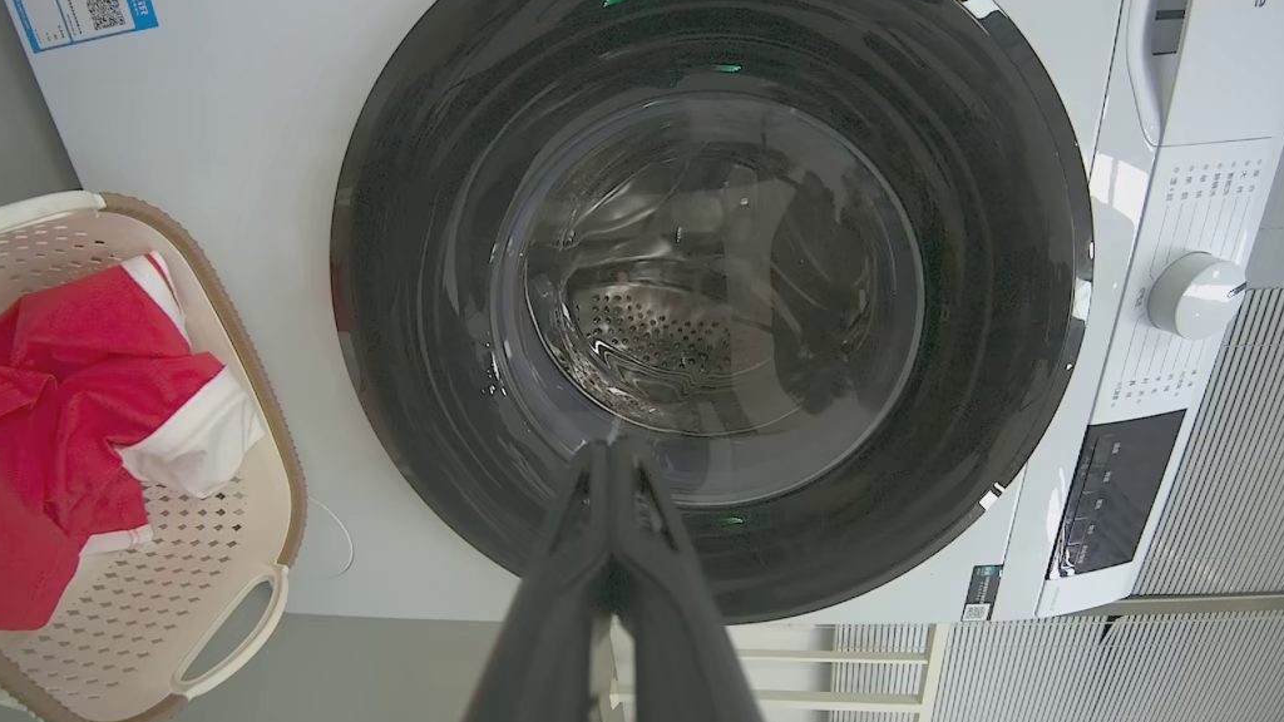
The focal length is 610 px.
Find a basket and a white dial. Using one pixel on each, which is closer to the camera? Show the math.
Basket: at (85, 671), depth: about 31.3 cm
White dial: at (1195, 298), depth: about 35.5 cm
Compare the depths: 31.3 < 35.5
Closer: basket
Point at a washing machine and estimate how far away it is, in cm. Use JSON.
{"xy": [765, 188], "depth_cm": 38.5}
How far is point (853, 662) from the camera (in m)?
1.341
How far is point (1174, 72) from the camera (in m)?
0.310
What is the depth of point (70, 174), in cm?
39.9
